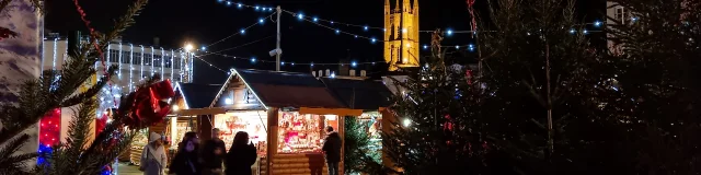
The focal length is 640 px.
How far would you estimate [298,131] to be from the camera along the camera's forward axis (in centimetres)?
1469

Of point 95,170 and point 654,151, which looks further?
point 654,151

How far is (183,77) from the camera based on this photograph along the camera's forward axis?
25672mm

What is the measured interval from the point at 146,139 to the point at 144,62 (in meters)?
23.5

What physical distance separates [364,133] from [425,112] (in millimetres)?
10103

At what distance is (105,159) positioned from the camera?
190 cm

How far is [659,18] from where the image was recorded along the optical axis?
3.77 m

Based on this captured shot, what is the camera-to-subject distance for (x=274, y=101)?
13672 millimetres

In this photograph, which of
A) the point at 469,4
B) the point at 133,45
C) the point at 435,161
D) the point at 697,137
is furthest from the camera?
the point at 133,45

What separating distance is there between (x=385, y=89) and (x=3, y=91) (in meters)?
15.2

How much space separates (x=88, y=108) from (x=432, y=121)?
17.0 ft

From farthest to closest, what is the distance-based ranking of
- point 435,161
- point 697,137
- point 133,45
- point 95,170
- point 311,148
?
point 133,45, point 311,148, point 435,161, point 697,137, point 95,170

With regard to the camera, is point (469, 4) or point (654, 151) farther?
point (469, 4)

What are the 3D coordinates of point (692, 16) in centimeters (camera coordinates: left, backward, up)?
(-194, -361, 40)

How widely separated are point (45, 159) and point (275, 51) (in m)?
19.7

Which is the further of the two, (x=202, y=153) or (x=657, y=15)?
(x=202, y=153)

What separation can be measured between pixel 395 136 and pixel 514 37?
1.77m

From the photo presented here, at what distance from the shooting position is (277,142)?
46.1ft

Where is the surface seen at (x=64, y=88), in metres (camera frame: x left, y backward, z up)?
(0.77, -1.71, 0.00)

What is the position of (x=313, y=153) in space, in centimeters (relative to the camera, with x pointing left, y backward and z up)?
(86, -1497, -156)

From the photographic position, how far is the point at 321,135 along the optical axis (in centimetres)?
1533

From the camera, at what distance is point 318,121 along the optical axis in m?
15.3

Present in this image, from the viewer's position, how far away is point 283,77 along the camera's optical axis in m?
15.0
